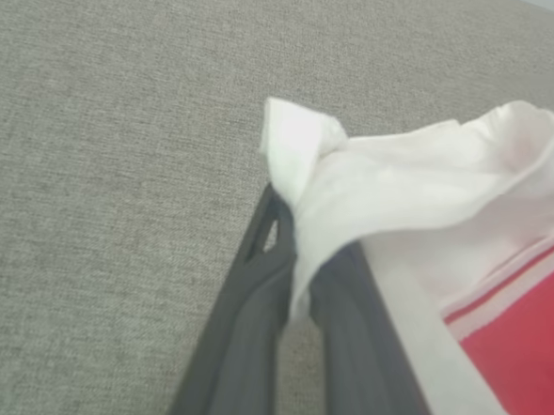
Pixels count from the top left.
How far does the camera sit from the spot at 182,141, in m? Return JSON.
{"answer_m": 0.209}
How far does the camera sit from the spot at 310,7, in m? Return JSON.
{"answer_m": 0.296}
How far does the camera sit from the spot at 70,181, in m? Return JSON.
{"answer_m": 0.187}
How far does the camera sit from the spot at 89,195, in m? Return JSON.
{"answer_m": 0.186}
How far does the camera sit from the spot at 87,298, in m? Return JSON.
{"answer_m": 0.168}
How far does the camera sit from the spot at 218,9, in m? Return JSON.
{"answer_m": 0.269}
